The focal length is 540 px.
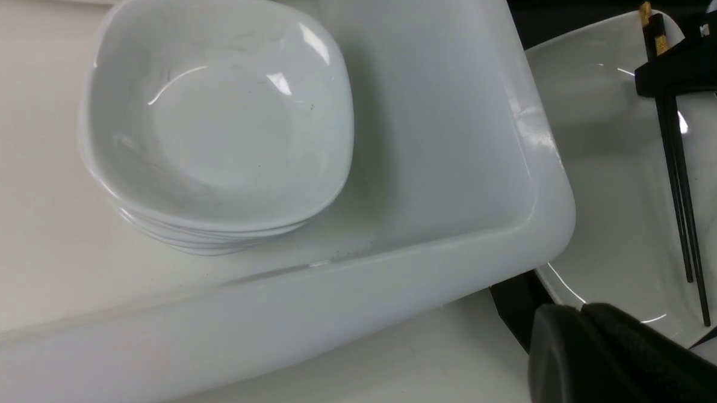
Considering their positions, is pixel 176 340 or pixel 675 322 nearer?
pixel 176 340

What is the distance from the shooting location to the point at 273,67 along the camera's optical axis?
0.954 feet

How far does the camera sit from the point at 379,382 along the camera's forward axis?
1.052ft

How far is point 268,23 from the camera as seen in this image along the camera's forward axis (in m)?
0.283

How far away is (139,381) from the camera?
0.538 feet

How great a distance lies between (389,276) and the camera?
196mm

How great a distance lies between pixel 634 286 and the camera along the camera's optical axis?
39.5 cm

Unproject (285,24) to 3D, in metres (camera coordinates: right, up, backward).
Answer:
(-0.038, 0.092, -0.283)

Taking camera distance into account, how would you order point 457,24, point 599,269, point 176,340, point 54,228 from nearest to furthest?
point 176,340 → point 457,24 → point 54,228 → point 599,269

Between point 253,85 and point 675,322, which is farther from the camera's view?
point 675,322

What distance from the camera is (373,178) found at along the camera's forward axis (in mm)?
347

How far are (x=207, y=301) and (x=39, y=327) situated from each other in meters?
0.154

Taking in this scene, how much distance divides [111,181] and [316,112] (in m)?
0.106

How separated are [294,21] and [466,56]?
0.307ft

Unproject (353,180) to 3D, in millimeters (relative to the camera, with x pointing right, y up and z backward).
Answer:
(-3, 13, -352)

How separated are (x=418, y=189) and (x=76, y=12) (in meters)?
0.230

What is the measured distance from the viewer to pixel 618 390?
0.089 m

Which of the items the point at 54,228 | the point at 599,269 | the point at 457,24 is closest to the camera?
the point at 457,24

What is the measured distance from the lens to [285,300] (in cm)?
18.3

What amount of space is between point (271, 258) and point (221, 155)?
0.078 m

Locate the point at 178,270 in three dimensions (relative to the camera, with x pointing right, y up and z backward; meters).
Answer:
(-0.101, -0.039, -0.306)

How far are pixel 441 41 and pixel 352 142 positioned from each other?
6.5cm
